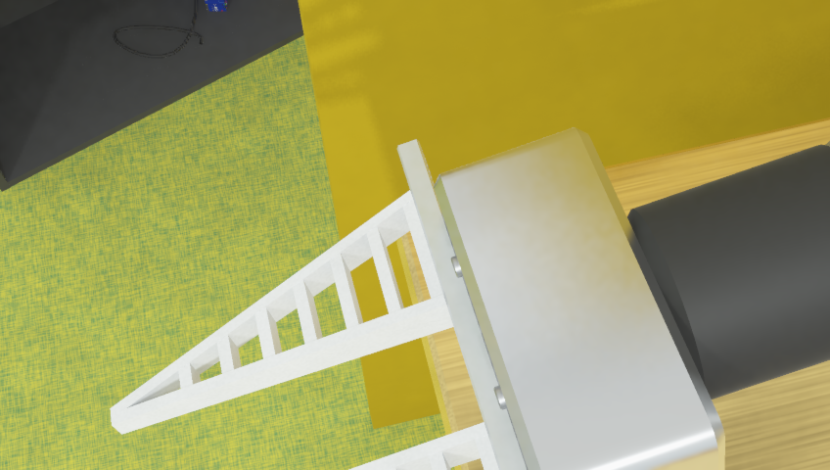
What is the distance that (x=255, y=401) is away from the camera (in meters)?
1.29

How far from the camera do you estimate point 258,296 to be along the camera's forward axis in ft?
4.44

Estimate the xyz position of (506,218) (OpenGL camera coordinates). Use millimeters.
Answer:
(20, 4, -244)

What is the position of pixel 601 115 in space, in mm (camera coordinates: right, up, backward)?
(127, 81, -748)

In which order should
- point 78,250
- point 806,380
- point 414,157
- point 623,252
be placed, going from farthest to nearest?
1. point 78,250
2. point 806,380
3. point 414,157
4. point 623,252

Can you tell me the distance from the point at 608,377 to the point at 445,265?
0.06 m

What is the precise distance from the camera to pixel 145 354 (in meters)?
1.32

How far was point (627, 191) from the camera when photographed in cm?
38.4

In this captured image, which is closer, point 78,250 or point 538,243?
point 538,243

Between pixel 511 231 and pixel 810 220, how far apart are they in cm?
6.2

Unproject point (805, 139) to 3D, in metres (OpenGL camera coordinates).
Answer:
(0.139, 0.034, -0.392)

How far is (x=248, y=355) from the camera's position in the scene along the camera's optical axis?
1319 mm

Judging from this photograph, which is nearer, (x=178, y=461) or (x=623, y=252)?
(x=623, y=252)

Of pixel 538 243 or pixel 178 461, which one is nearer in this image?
pixel 538 243

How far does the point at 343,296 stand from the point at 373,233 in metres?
0.02

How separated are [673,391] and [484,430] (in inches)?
1.72

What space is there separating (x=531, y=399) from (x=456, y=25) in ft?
1.40

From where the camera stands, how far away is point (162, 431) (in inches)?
50.41

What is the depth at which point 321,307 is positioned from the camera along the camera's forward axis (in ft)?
4.41

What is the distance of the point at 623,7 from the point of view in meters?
0.64

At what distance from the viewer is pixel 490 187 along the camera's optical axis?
0.819ft

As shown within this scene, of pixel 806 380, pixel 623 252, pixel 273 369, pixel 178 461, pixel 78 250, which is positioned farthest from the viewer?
pixel 78 250
